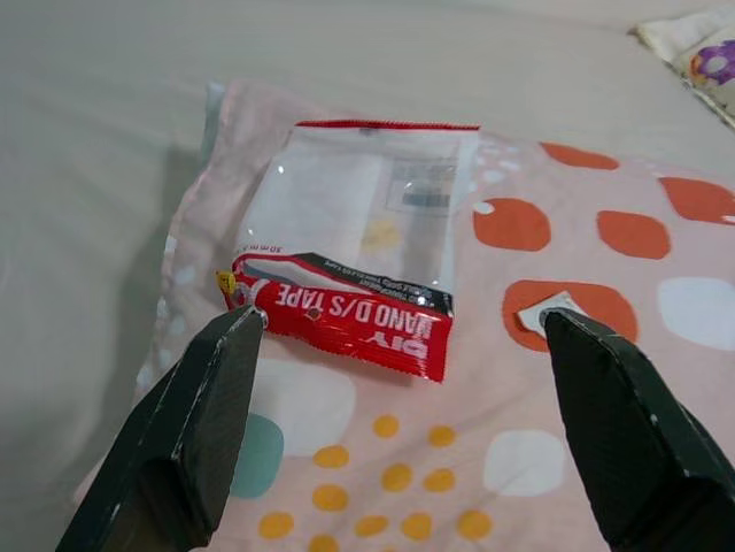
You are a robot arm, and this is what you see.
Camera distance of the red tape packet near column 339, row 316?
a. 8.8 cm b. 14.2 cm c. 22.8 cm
c. 22.8 cm
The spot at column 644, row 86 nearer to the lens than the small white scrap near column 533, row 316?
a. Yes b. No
b. No
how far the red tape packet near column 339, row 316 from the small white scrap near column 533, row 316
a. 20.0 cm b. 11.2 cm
b. 11.2 cm
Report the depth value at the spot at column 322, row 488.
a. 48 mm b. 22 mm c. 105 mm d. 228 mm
d. 228 mm
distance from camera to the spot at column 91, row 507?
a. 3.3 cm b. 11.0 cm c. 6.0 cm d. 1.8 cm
c. 6.0 cm
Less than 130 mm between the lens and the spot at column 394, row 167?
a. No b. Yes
a. No
